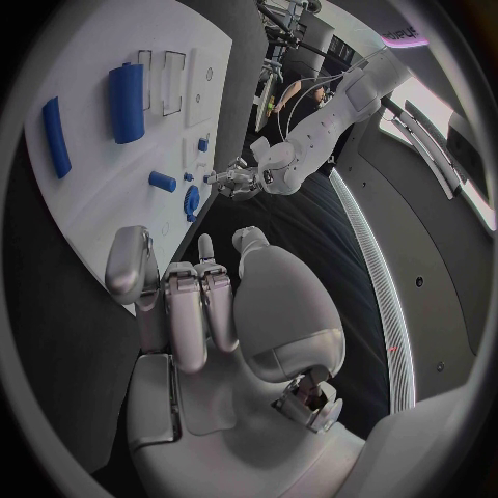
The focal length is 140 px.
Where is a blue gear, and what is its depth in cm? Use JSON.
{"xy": [191, 202], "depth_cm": 31.9}
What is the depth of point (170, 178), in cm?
15.7
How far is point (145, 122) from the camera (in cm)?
11.9
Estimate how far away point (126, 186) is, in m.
0.12
